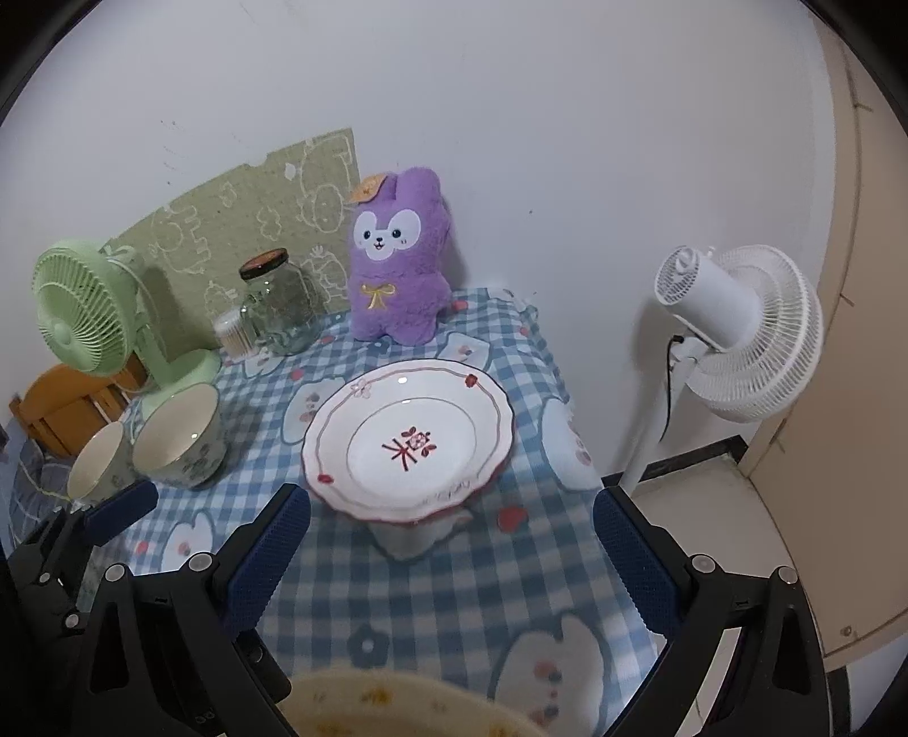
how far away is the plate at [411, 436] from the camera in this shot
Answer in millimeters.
306 mm
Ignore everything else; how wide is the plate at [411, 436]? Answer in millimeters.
172 mm
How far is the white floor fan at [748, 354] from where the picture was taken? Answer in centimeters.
35.6 cm
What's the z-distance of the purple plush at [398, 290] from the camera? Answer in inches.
15.2 in
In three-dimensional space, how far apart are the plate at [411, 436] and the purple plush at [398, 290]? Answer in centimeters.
17.6 cm
